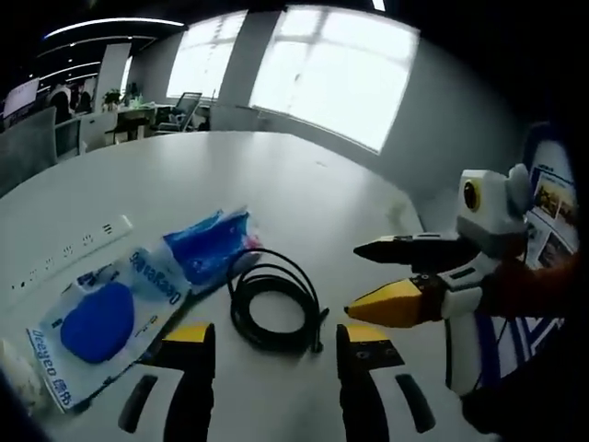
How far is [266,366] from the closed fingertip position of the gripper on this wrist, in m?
0.095

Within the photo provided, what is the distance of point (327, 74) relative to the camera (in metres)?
1.559

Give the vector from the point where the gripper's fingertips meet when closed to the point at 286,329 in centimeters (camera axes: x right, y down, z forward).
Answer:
(0.4, 5.9, 8.2)

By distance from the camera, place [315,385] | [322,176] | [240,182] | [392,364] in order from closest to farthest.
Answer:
[392,364] < [315,385] < [240,182] < [322,176]

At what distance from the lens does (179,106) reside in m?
1.965

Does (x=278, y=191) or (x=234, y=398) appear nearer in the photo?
(x=234, y=398)

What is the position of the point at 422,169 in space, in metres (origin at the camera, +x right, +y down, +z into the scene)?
(1.314, -0.610, 1.459)

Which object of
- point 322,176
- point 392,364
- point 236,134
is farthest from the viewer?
point 236,134

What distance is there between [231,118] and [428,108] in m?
1.756

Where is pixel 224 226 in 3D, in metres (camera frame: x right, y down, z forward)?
(-0.081, -0.010, 0.251)

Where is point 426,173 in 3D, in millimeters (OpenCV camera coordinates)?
(1353, -576, 1451)

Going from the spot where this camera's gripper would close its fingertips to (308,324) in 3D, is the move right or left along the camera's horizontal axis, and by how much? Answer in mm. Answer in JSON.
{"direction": "right", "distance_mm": 30}

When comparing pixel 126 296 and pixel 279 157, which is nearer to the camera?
pixel 126 296

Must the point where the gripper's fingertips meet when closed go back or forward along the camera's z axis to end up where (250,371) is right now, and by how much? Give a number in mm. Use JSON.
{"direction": "forward", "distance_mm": 33}

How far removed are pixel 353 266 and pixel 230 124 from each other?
1.419 metres

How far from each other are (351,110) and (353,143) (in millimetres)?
370

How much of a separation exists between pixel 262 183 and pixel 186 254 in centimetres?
31.8

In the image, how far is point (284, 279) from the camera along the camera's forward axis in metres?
0.257

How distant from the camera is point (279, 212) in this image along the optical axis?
1.299 ft

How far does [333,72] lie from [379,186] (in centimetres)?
157.4

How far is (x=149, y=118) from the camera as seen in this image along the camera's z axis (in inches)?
73.49

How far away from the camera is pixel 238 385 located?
14.2 cm

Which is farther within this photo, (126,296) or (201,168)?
(201,168)

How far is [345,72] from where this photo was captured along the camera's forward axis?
145.2cm

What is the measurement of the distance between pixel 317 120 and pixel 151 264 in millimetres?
2179

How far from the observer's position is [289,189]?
50.1cm

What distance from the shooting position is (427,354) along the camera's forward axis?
212 mm
